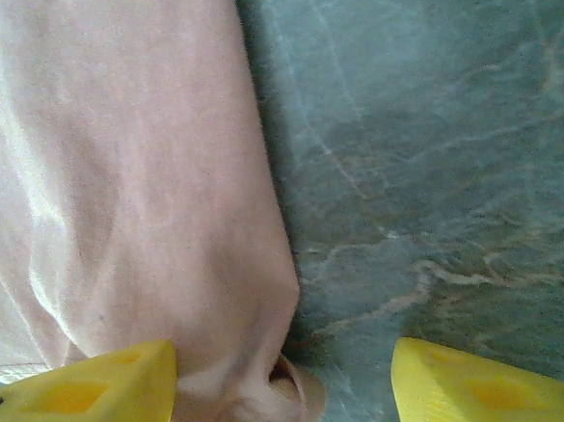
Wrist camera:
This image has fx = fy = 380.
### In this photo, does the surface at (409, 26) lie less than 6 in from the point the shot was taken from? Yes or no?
Yes.

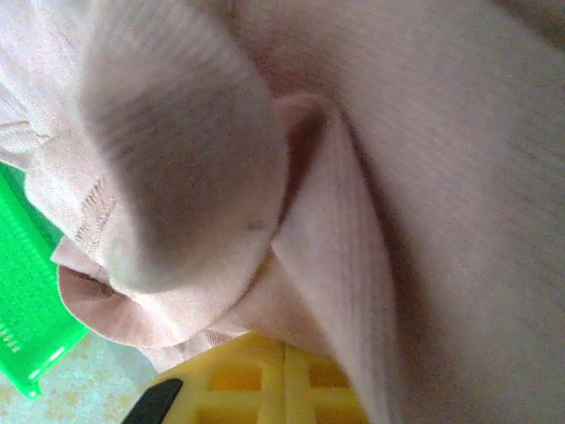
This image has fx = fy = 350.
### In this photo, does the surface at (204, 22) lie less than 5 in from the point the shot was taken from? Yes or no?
Yes.

